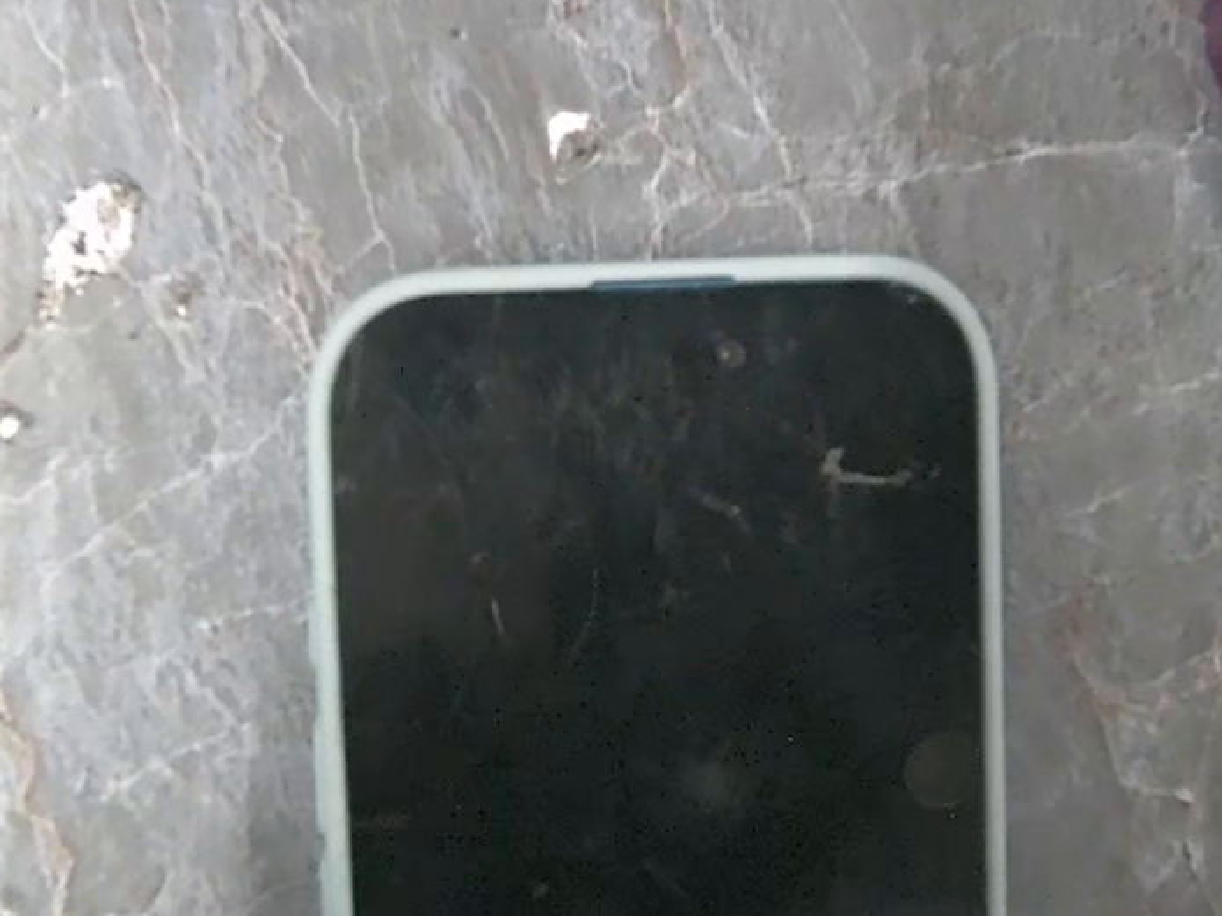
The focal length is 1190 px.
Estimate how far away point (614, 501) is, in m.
0.127
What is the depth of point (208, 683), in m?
0.132
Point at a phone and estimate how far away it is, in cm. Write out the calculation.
Location: (660, 623)
Edges: (327, 910), (1000, 893)
Apparent size = √((1000 − 327)² + (910 − 893)²) = 673 px
True size ≈ 7.5 cm
Distance from the camera = focal length × true size ÷ apparent size = 1190 × 7.5 ÷ 673 = 13.3 cm
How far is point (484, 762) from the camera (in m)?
0.126
